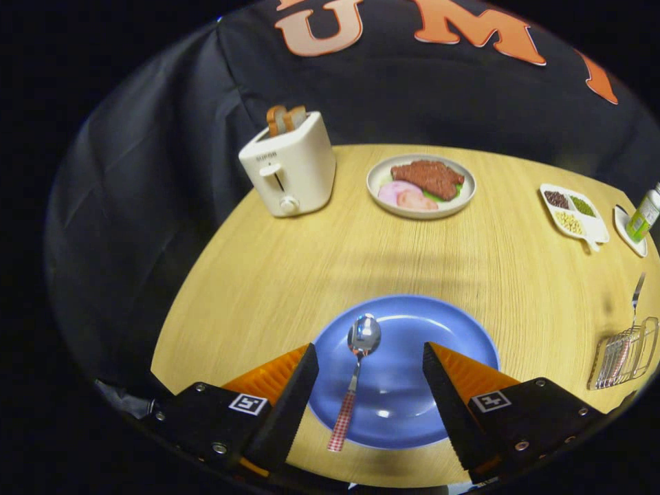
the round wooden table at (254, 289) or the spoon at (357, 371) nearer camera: The spoon.
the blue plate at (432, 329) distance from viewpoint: 209 mm.
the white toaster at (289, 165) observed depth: 324 mm.
